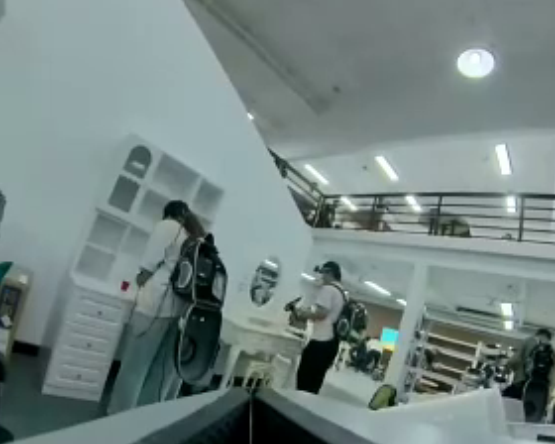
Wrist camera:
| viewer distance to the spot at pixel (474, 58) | 3.52 metres |
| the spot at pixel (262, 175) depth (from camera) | 3.19 metres |
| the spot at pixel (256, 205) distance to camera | 3.14 metres |
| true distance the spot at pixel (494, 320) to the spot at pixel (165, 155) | 6.47 metres |
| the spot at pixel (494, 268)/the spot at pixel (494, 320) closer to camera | the spot at pixel (494, 268) |
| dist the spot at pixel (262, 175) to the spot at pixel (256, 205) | 0.33 metres |
